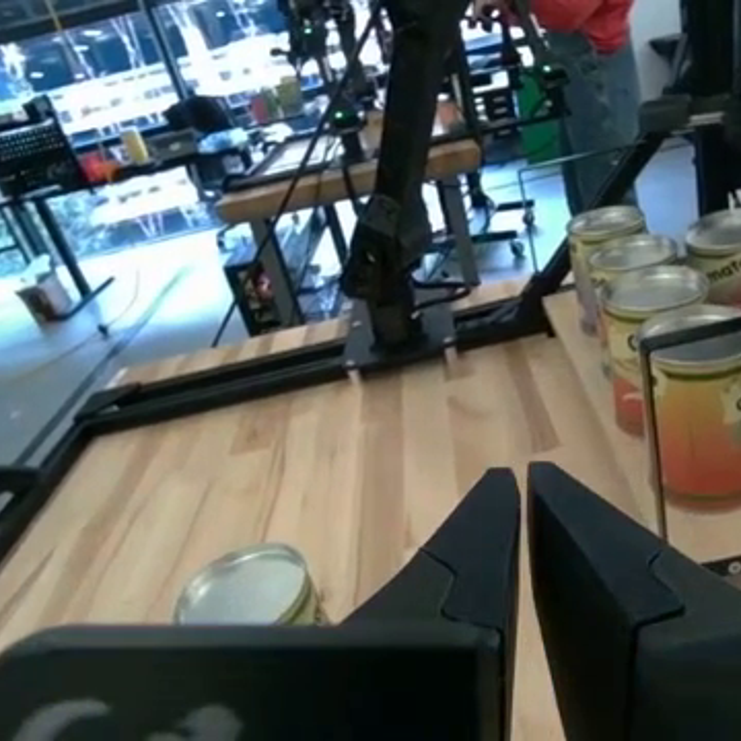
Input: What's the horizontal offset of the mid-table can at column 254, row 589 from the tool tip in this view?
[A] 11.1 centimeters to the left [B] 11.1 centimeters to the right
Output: A
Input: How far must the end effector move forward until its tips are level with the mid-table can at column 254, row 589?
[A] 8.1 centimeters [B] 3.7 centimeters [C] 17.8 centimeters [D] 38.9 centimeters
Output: C
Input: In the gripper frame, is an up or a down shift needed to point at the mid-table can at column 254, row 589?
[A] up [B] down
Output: B
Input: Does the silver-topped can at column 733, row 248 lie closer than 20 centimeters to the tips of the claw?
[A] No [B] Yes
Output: A
